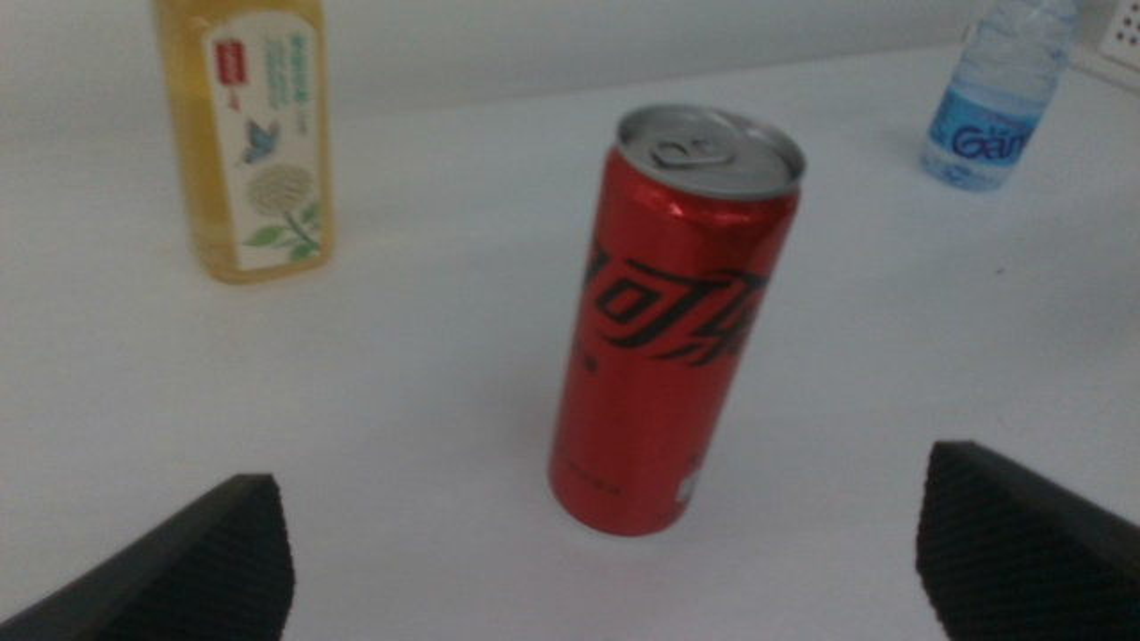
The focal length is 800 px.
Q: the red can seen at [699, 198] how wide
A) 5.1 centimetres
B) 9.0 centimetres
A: A
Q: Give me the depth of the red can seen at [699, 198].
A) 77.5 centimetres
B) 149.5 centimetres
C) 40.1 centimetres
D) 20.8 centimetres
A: D
